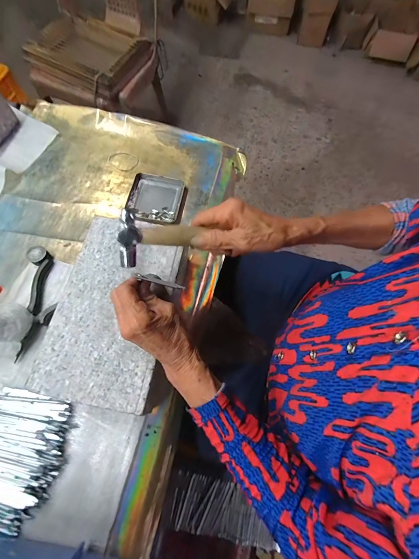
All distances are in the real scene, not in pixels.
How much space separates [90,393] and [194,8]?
8.883 feet

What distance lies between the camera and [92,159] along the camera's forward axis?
0.534 metres

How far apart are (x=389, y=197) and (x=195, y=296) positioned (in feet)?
3.990

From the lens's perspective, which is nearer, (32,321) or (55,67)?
(32,321)

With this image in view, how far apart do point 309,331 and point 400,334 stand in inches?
5.33

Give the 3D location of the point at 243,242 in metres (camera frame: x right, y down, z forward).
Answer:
(0.037, -0.040, 0.278)

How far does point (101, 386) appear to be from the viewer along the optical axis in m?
0.301

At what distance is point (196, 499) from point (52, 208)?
621mm

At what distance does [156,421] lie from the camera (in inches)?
14.43

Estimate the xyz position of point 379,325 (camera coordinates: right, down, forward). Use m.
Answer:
(0.147, 0.040, 0.225)

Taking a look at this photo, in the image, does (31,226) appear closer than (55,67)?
Yes

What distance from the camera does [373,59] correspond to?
1.601 metres

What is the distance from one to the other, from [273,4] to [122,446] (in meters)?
2.440

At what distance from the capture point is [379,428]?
7.25 inches

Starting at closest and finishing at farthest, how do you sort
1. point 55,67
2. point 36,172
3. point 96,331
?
point 96,331
point 36,172
point 55,67

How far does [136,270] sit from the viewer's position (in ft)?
1.172

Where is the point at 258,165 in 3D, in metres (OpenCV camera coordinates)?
(0.238, -0.556, 1.265)

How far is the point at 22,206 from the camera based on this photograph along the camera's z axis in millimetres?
481

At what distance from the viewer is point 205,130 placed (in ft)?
4.421

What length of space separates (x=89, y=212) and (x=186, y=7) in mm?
2457

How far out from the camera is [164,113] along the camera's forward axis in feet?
4.155

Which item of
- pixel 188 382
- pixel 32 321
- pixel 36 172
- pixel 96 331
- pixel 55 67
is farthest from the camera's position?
pixel 55 67

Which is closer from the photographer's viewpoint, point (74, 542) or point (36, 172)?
point (74, 542)
